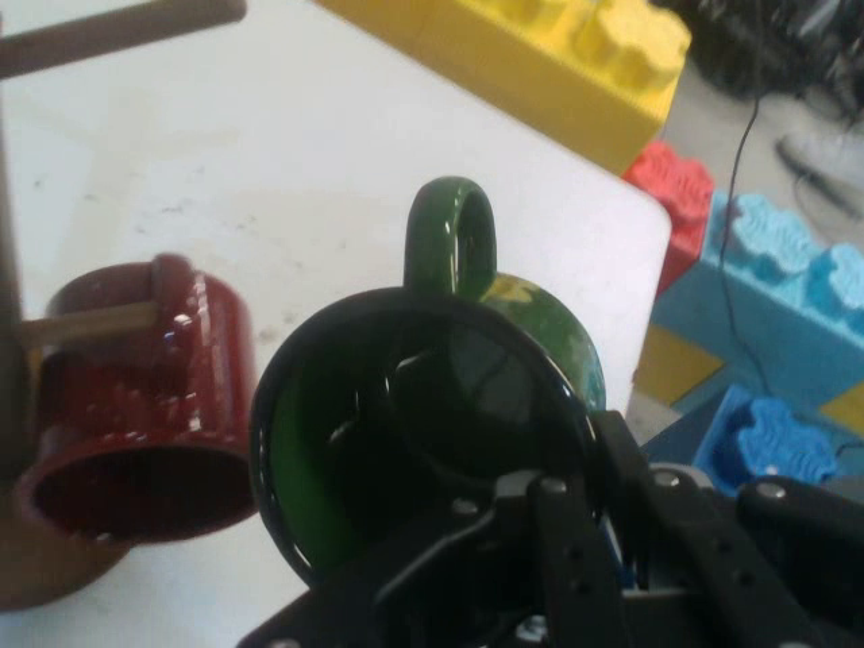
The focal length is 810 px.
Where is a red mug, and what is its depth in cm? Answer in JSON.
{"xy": [142, 412], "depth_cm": 29.0}
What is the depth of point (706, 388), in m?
1.238
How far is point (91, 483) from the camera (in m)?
0.344
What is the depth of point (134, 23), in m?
0.191
